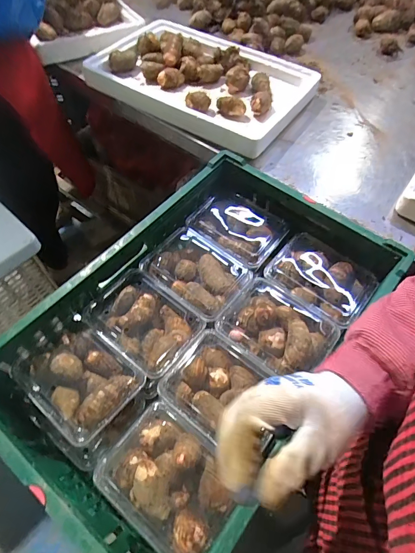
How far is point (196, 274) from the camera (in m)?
0.610
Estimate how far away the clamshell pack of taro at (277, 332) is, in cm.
57.7
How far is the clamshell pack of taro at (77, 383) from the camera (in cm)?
53.2
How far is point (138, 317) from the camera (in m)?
0.561
